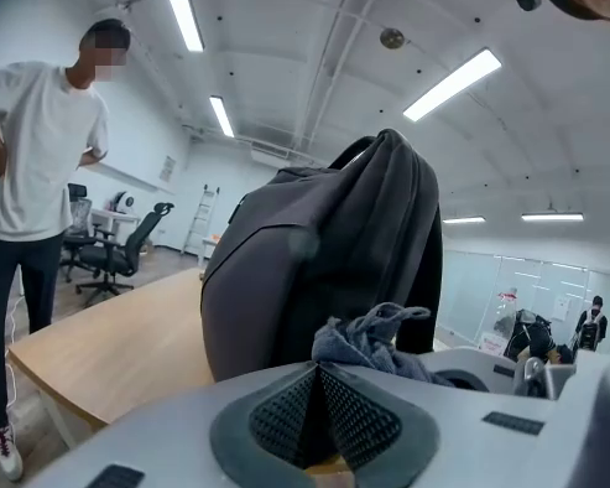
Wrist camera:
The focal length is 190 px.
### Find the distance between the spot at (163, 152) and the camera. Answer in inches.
Roughly 139.5 in

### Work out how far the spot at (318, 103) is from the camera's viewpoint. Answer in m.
Roughly 2.935 m

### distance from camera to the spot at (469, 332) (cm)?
Roughly 344.9 cm

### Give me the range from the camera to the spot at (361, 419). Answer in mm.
Roughly 58 mm

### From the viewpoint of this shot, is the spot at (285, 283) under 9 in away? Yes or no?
Yes

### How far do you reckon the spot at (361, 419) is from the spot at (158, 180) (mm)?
Roughly 5226 mm

